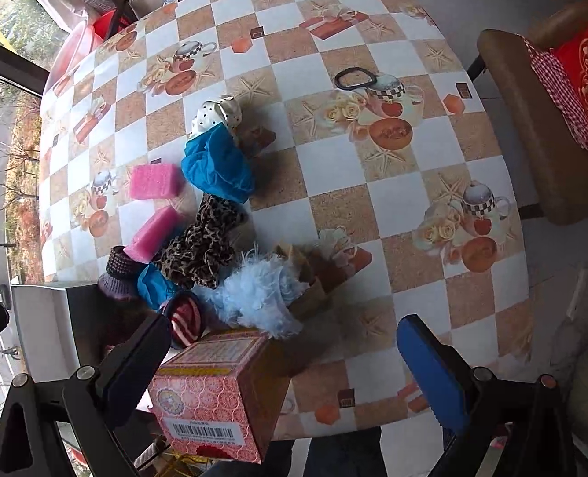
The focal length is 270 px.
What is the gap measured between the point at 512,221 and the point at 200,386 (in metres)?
0.368

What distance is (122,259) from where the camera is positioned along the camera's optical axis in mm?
271

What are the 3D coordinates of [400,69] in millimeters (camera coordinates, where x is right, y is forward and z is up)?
(139, 281, 217)

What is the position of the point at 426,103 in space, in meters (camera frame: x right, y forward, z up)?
(0.166, 0.277, 0.165)

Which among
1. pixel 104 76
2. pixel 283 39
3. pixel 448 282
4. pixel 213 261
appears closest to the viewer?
pixel 213 261

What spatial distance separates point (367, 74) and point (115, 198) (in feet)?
1.266

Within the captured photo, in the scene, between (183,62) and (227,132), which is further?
(183,62)

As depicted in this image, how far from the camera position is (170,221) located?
11.03 inches

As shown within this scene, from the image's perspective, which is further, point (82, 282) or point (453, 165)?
point (82, 282)

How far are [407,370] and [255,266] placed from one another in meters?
0.218

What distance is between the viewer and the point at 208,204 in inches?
11.31

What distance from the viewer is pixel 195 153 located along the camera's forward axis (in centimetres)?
24.6

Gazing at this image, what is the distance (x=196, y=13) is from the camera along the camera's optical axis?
1.040 ft

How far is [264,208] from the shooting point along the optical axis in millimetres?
301

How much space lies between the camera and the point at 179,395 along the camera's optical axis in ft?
0.500

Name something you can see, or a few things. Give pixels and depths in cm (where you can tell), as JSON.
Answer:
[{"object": "pink carton", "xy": [214, 398], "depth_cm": 14.9}, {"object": "black hair tie", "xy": [354, 79]}]

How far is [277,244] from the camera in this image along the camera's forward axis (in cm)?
29.7

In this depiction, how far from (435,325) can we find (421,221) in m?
0.121
